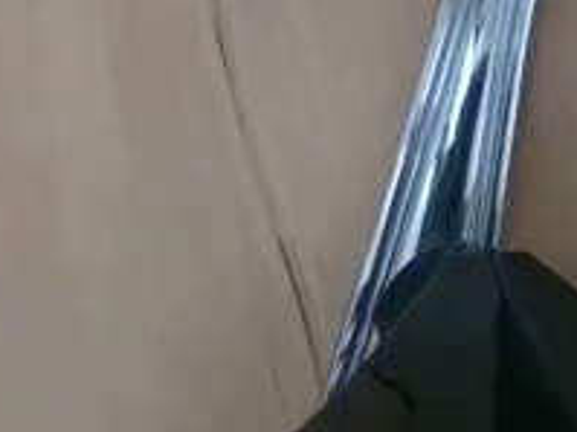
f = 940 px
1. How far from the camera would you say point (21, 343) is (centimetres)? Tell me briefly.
It's 9.3 cm away.
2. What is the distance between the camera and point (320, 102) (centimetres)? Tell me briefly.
Roughly 8.5 cm.
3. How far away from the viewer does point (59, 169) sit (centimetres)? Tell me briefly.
It's about 9.1 cm away.
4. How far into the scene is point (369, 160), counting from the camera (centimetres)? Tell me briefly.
I'd say 8.5 cm.
